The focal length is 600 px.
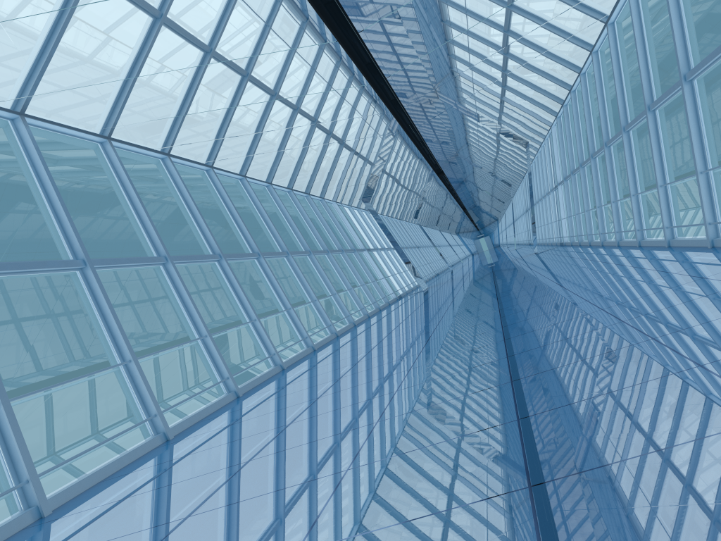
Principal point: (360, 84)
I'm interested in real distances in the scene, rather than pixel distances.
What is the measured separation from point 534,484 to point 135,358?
19.7ft

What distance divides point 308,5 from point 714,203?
20.0 ft

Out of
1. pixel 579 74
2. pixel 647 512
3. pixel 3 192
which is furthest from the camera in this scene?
pixel 3 192

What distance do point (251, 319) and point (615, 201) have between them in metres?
8.42

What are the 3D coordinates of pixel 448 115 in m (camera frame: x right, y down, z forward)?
(1.91, 0.68, 12.97)

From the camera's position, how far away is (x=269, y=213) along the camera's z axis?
3305cm

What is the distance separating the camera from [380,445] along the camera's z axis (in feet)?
12.0

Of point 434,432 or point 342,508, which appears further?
point 434,432

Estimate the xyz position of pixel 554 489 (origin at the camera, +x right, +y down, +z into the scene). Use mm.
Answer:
(742, 1546, 2279)

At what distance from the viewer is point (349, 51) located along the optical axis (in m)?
7.68

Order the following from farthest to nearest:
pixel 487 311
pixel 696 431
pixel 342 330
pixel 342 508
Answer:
pixel 342 330 → pixel 487 311 → pixel 342 508 → pixel 696 431

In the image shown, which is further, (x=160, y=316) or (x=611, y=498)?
(x=160, y=316)

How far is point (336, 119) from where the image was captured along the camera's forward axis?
10669mm

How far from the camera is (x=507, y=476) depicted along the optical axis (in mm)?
2548

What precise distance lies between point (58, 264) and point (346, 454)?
477 cm

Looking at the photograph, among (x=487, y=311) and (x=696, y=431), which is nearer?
(x=696, y=431)

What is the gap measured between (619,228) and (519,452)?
1213 centimetres

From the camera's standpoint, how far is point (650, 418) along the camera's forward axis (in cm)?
266

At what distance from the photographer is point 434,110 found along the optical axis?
11.9 meters

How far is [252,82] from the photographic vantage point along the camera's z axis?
799 cm

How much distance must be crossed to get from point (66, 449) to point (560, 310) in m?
41.7

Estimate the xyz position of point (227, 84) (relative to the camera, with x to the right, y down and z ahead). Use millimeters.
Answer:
(-1778, 3, 7985)

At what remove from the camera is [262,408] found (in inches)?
265
